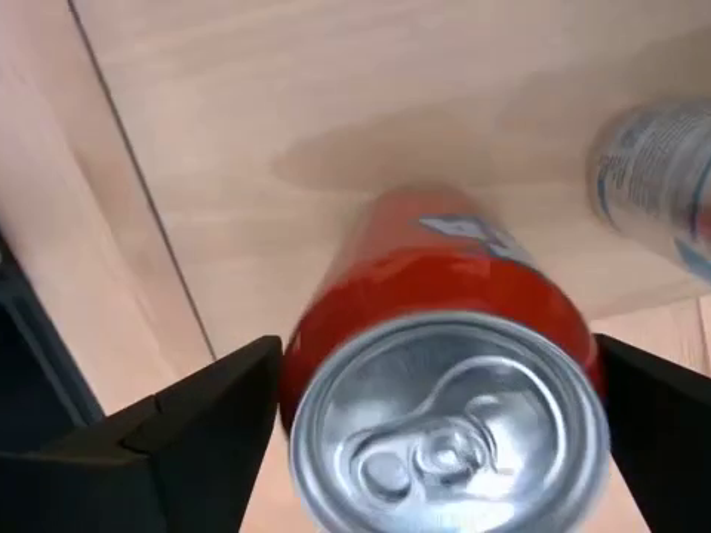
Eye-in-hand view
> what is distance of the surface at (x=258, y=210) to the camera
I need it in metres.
0.208 metres.
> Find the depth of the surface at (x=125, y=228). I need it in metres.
0.251 metres.
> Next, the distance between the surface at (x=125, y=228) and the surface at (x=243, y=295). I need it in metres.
0.079 metres.
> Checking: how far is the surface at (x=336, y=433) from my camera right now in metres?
0.083 metres.
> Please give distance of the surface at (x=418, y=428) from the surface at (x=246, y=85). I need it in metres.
0.159 metres.
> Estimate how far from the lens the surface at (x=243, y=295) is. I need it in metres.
0.221 metres.
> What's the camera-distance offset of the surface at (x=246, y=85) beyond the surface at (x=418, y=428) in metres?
0.112 metres.
